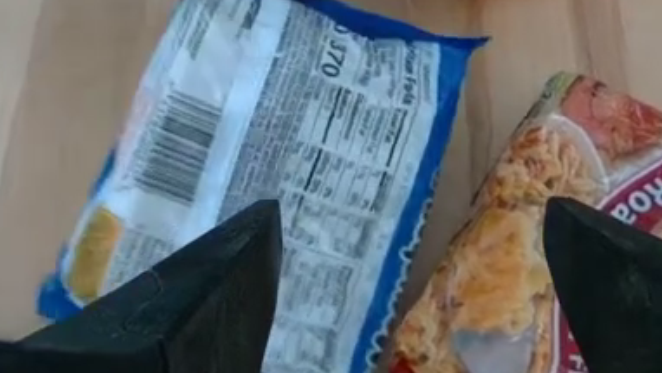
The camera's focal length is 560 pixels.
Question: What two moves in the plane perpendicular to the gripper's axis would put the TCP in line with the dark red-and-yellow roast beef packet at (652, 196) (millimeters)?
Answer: 81 mm right / 25 mm down.

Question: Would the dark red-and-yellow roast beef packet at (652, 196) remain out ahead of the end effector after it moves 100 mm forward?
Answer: No.

